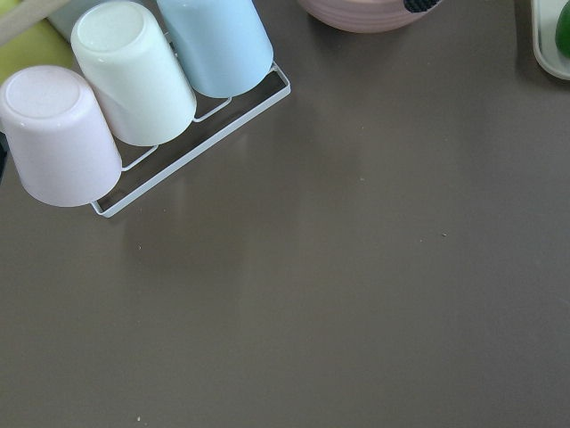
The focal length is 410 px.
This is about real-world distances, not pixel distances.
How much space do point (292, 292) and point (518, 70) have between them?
0.311m

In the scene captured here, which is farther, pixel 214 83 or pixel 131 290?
pixel 131 290

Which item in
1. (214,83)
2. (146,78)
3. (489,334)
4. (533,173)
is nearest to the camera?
(146,78)

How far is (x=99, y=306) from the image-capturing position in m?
0.394

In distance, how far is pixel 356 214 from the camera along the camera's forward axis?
0.392 meters

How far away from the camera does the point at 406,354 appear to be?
0.362 meters

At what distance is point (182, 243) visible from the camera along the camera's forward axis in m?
0.401

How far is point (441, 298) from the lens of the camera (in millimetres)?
369

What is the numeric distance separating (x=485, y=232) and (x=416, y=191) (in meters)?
0.072

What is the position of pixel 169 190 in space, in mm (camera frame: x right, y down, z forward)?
(-115, -26, 413)

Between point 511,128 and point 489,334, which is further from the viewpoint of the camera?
point 511,128

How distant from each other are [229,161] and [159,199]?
0.078m

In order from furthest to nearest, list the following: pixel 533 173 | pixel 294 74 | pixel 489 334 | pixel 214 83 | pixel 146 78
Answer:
pixel 294 74 → pixel 533 173 → pixel 489 334 → pixel 214 83 → pixel 146 78

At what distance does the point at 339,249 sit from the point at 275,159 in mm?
109

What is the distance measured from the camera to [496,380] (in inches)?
13.83

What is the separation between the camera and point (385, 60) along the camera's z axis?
0.422 m

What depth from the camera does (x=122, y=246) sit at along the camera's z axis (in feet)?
1.328

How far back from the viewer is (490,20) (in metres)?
0.421

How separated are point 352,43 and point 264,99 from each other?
10.9cm

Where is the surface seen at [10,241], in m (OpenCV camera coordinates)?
(-0.277, 0.025, 0.416)

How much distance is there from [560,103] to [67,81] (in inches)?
16.86

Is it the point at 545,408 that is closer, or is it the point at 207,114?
the point at 545,408

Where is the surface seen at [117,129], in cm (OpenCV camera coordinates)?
(-12.9, -6.7, 31.9)
